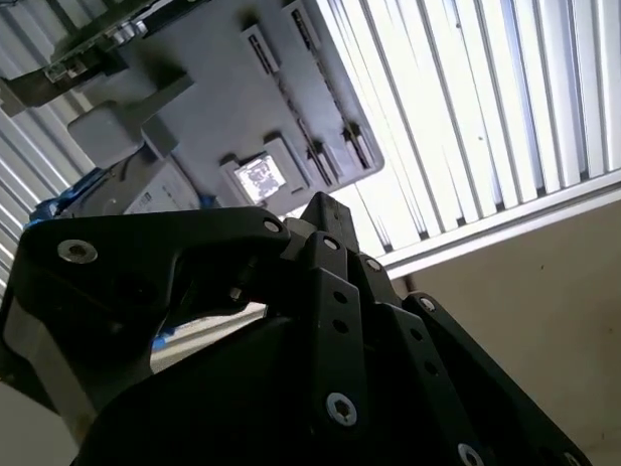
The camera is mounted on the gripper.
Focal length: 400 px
> Depth reading at the spot at (141, 152)?
31.8 cm.
> What's the camera's distance to the spot at (534, 48)?
31.7 cm.
> Is the spot at (333, 368) nearer the camera than the spot at (271, 236), or is it the reverse?
The spot at (333, 368).
> In terms of depth, which comes first from the camera: the spot at (353, 272) or the spot at (91, 59)?
The spot at (353, 272).
